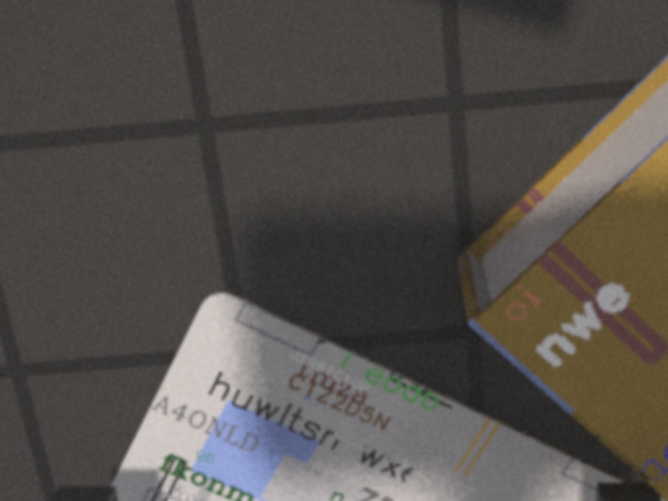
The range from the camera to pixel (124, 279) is 12.6 cm.
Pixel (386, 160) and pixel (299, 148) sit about 1.1 cm from each other.
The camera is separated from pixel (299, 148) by 11.8 cm.
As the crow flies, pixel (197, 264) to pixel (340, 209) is 2.1 cm.
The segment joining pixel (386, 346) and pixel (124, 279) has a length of 3.6 cm.
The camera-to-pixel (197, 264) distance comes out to 12.4 cm.
